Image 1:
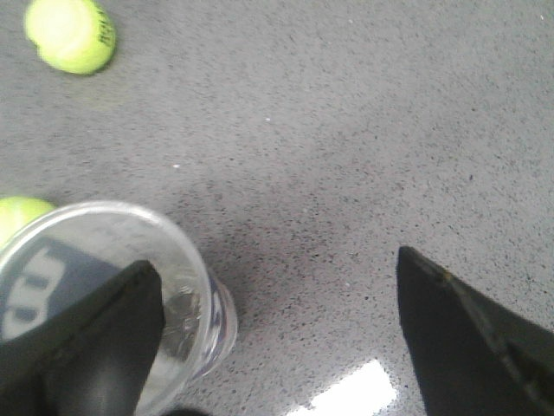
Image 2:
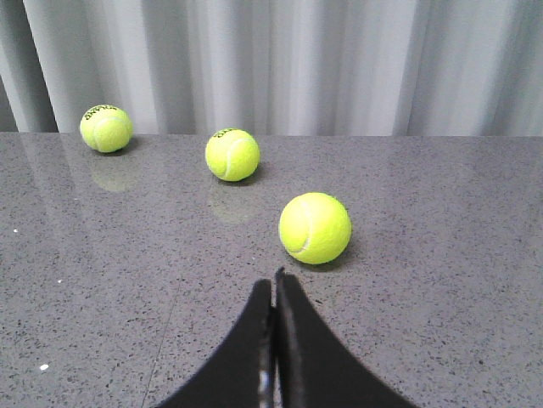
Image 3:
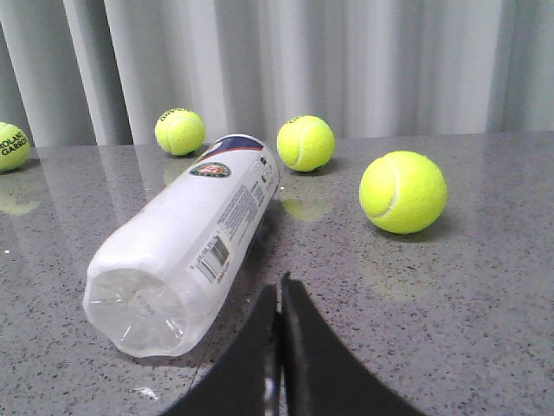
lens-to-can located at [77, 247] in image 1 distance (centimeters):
15.5
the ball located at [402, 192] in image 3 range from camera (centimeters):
31.7
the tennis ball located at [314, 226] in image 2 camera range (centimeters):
36.3
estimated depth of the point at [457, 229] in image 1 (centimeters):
36.1
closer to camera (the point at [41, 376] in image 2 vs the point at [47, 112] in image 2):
point at [41, 376] in image 2
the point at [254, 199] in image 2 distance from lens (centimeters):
50.4
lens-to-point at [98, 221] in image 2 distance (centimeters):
46.3
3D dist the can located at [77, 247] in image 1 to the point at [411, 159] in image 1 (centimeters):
29.7
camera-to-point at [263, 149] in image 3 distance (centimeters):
36.1
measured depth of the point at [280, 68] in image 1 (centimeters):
40.1
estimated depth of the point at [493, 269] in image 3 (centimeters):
28.9
